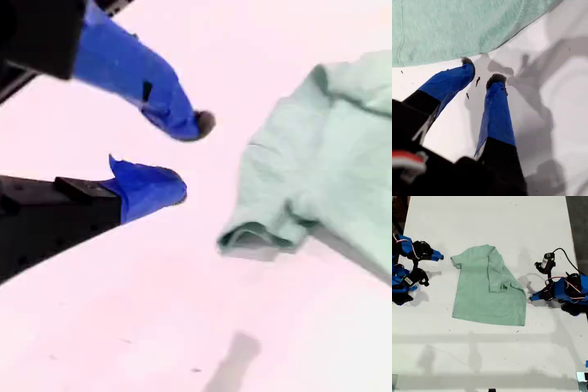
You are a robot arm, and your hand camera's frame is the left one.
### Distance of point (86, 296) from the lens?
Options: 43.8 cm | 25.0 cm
25.0 cm

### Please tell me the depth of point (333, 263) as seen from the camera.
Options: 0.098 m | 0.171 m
0.171 m

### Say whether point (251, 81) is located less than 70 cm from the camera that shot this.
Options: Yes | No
Yes

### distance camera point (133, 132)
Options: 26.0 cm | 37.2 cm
37.2 cm

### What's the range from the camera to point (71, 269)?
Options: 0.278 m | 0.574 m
0.278 m

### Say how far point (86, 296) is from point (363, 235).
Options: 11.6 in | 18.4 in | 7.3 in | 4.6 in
7.3 in

